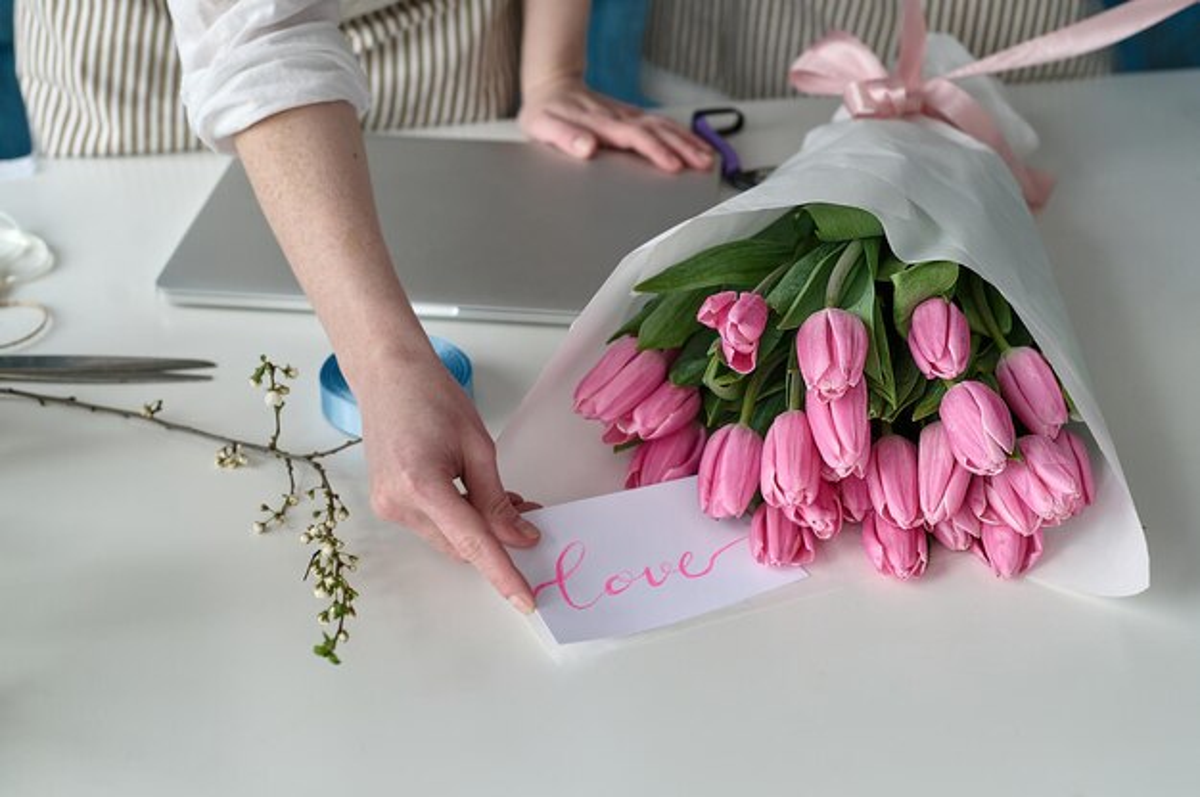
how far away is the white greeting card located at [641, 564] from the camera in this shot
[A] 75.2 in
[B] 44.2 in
[B] 44.2 in

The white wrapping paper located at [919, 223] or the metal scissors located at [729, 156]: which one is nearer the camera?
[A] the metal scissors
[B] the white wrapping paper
[B] the white wrapping paper

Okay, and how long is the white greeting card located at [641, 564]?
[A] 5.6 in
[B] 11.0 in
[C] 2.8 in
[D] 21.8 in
[A] 5.6 in

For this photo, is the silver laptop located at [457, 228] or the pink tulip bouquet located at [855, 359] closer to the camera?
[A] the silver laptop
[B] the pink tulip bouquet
[B] the pink tulip bouquet

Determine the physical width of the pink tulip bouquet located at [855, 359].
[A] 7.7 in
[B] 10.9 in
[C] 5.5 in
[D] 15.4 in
[B] 10.9 in

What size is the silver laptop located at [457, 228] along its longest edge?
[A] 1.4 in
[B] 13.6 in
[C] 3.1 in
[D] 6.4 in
[B] 13.6 in

